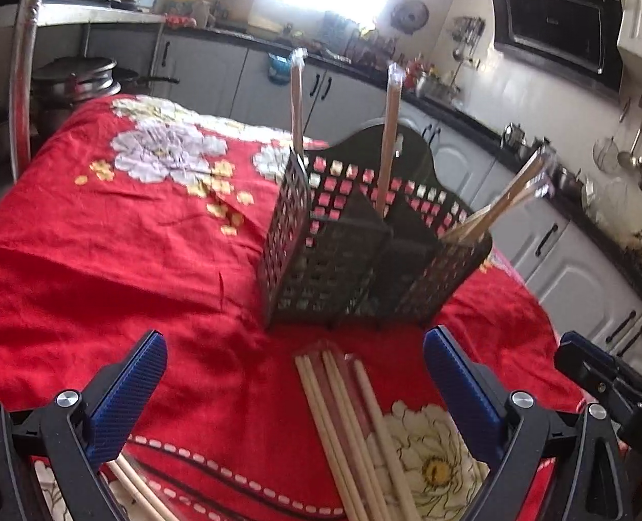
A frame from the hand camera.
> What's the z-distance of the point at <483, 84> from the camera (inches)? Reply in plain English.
The distance between the lens and the point at <483, 84> is 62.0 in.
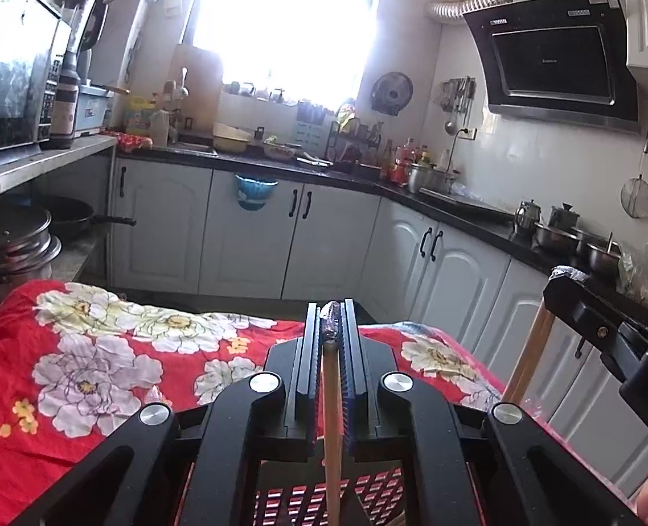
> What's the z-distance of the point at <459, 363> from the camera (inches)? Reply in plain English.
The distance between the lens and the point at <459, 363> is 22.8 in.
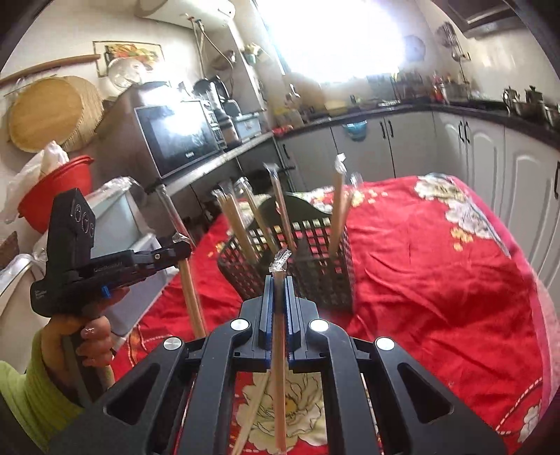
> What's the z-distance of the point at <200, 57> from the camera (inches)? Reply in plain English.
The distance between the lens and the point at <200, 57> is 47.1 in.
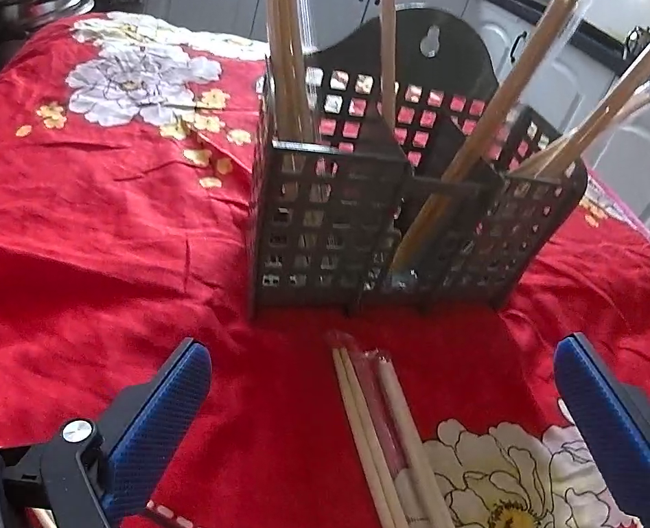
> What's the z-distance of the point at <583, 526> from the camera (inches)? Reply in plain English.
The distance between the lens and the point at <583, 526> is 6.4 in.
